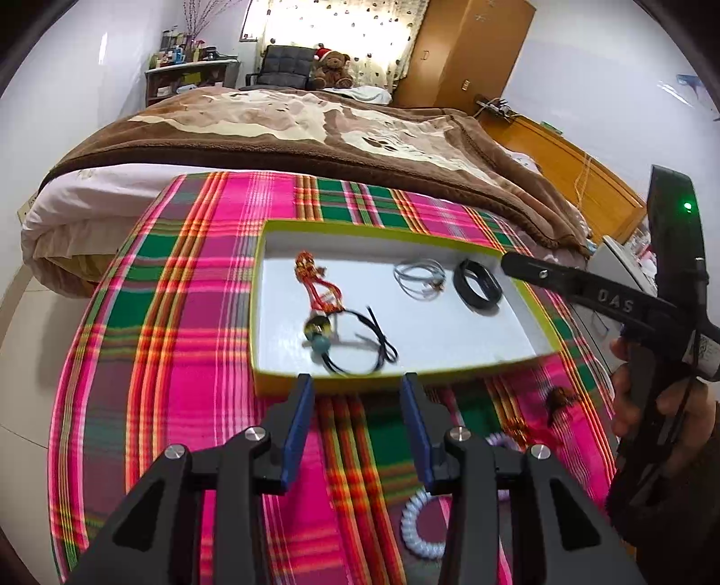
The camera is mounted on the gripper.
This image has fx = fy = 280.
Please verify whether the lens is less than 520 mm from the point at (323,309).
yes
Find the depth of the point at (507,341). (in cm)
25.2 cm
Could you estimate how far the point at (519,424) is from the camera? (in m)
0.184 m
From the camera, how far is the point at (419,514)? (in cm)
13.4 cm
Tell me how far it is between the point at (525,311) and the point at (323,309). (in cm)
22.5 cm
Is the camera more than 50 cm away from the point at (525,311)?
no
